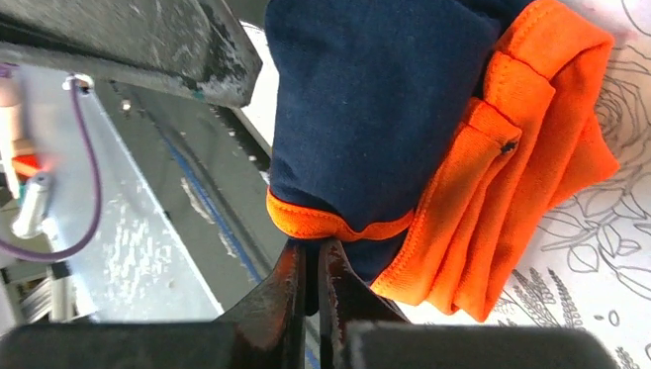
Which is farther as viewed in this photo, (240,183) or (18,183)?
(18,183)

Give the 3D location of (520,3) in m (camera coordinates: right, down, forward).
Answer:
(0.053, -0.050, 0.118)

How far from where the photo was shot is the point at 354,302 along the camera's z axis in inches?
3.35

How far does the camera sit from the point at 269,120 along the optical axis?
0.23m

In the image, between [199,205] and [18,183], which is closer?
[199,205]

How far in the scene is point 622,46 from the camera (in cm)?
11.4

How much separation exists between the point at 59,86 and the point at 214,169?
1.134 feet

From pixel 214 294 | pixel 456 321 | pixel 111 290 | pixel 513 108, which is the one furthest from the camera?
pixel 111 290

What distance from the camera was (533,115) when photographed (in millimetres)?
116

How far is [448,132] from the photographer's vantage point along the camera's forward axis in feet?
0.39

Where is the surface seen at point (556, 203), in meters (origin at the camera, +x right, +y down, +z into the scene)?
(0.068, 0.006, 0.126)

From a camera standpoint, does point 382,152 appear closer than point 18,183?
Yes

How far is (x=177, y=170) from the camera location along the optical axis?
307 millimetres

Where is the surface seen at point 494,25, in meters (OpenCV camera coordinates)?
(0.044, -0.041, 0.112)

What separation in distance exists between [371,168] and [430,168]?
0.02 metres

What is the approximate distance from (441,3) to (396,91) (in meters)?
0.02

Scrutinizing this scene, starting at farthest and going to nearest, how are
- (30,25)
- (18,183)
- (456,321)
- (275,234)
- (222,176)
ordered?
(18,183) > (222,176) > (275,234) > (456,321) > (30,25)

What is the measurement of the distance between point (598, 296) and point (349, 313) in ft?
0.31

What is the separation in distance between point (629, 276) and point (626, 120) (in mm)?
45

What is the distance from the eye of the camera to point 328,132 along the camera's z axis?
0.12 metres

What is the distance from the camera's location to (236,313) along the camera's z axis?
81mm

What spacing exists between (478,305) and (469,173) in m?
0.04

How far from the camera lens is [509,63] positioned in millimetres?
114
